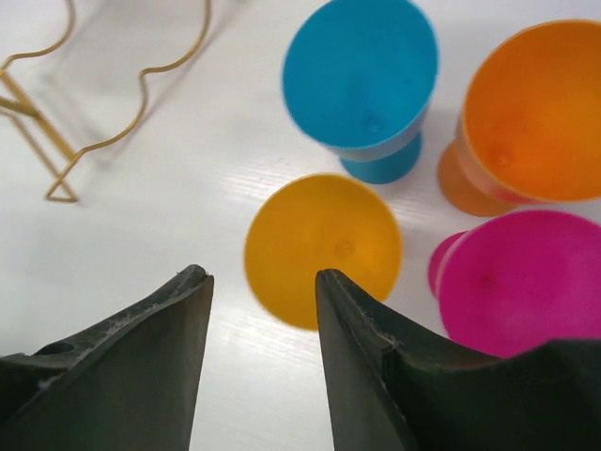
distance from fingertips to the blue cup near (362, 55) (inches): 6.6
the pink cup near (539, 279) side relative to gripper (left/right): right
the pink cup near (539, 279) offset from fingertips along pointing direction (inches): 2.1
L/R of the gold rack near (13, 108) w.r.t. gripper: left
